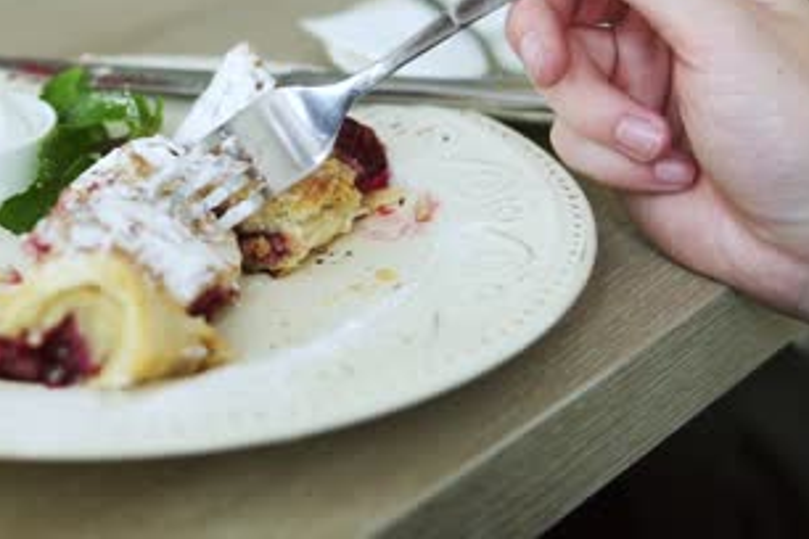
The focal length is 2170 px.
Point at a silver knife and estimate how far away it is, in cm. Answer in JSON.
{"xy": [284, 72], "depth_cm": 73.5}
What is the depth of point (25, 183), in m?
0.668
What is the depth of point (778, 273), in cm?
62.5
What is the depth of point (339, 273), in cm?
62.3
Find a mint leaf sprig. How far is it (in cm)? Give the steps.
Location: (77, 141)
Edges: (1, 225), (122, 93)
Apparent size = √((122 - 1)² + (225 - 93)²) = 179 px
Real size ≈ 5.6 cm
Distance from the camera = focal length × real size / apparent size = 2170 × 5.6 / 179 = 67.9 cm
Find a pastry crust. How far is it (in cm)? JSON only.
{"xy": [99, 318], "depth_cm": 56.2}
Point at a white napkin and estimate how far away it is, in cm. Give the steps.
Location: (403, 22)
Edges: (302, 25), (511, 48)
Apparent size = √((511 - 302)² + (48 - 25)²) = 210 px
Real size ≈ 7.5 cm
Distance from the camera = focal length × real size / apparent size = 2170 × 7.5 / 210 = 77.5 cm
